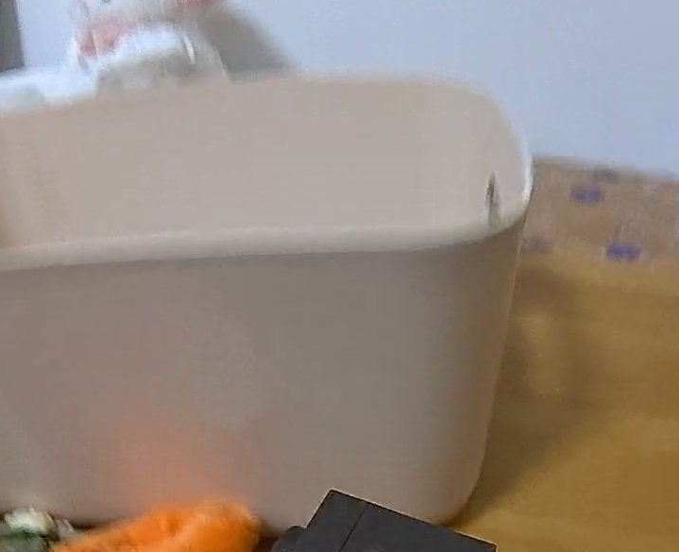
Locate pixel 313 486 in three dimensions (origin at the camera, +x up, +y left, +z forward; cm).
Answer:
(-6.1, 0.8, 20.0)

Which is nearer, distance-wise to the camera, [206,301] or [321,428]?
[206,301]

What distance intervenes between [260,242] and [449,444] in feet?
0.277

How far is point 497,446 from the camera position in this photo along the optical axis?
26.2 cm

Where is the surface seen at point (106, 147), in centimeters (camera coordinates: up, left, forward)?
(7.2, 12.2, 35.7)

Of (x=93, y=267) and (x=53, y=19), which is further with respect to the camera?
(x=53, y=19)

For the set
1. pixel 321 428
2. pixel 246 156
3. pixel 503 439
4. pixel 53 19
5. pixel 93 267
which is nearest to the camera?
pixel 93 267

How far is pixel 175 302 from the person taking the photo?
0.169 m

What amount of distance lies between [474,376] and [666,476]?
112mm

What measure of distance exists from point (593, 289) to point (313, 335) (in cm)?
24.7

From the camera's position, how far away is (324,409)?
18.5 centimetres

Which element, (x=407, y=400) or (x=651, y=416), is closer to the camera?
(x=407, y=400)

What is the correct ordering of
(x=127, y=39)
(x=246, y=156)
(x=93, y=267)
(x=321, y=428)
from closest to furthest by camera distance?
(x=93, y=267) < (x=321, y=428) < (x=246, y=156) < (x=127, y=39)

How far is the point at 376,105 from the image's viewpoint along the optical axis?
0.333 metres

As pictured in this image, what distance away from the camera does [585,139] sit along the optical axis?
56.0cm

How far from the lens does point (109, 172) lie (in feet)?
1.188

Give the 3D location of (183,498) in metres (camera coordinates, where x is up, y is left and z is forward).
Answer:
(-0.068, 0.049, 0.208)

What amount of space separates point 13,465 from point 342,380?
4.64 inches

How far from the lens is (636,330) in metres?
0.334

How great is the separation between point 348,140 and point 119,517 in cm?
20.6

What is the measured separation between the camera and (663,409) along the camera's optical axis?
0.276 metres

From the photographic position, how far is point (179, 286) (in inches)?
6.56

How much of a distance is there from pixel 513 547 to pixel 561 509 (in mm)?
26
